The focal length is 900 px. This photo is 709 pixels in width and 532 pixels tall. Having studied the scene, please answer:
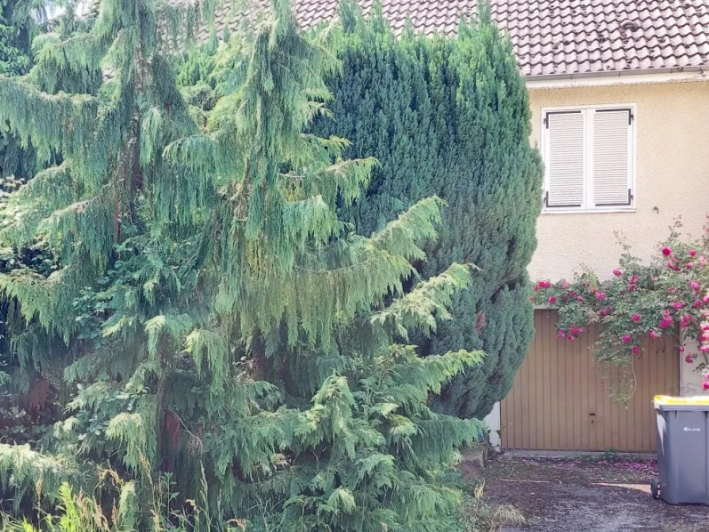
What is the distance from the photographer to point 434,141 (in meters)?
8.69

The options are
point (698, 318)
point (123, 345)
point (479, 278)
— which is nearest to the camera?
point (123, 345)

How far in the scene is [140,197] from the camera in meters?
6.05

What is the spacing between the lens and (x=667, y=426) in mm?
9032

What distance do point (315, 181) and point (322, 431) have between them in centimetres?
167

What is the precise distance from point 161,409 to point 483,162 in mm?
4454

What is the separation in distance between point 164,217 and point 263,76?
1.18 m

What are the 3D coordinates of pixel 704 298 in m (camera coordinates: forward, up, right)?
(10.61, -0.38, 4.04)

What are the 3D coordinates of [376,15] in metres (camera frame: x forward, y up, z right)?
(9.16, 2.51, 0.22)

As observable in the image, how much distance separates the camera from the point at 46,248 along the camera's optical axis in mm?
6325

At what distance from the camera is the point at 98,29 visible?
5834 millimetres

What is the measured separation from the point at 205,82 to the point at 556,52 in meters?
6.16

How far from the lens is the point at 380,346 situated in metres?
6.28

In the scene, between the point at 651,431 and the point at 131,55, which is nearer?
the point at 131,55

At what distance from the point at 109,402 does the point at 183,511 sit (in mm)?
876

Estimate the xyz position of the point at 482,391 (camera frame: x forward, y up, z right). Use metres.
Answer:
(9.04, -1.26, 1.28)

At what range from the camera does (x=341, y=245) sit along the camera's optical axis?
5927mm

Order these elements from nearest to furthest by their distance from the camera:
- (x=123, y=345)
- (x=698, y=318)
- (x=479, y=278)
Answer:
(x=123, y=345)
(x=479, y=278)
(x=698, y=318)

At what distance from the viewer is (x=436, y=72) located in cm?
877

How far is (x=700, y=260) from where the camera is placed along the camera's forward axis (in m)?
11.1

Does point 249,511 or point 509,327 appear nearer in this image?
point 249,511

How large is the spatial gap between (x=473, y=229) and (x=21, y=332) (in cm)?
443
